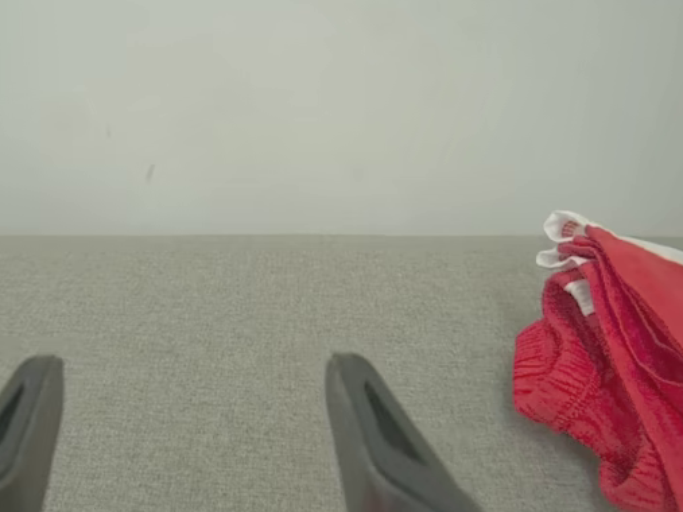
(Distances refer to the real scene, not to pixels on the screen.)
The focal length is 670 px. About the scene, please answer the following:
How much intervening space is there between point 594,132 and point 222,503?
1.510ft

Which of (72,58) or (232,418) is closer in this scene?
(232,418)

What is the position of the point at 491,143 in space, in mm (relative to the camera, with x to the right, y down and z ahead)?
(115, -87, 582)

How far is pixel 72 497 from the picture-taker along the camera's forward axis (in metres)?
0.229

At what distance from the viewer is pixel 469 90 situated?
563 mm

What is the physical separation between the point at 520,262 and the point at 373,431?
35.0cm

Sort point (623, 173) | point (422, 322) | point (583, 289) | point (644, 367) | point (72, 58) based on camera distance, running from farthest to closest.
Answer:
point (623, 173)
point (72, 58)
point (422, 322)
point (583, 289)
point (644, 367)

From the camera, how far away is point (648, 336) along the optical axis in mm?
262

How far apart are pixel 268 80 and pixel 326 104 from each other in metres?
0.050

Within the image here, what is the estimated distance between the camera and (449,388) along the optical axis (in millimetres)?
305

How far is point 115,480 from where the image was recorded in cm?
23.8

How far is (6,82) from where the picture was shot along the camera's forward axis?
52.6cm

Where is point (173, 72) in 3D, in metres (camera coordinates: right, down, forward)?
(-0.134, -0.145, 0.537)

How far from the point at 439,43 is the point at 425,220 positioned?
0.140 meters

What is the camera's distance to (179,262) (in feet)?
1.339

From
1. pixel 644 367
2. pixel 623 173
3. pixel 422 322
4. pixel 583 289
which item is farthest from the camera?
pixel 623 173

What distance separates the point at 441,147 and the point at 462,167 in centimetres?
2.5

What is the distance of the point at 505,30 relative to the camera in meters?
0.547

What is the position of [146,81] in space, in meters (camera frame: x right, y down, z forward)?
(-0.156, -0.140, 0.537)

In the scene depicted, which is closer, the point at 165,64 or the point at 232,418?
the point at 232,418

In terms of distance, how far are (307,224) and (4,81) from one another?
27.9 centimetres

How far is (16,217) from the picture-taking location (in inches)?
22.56

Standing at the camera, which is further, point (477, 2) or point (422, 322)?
point (477, 2)
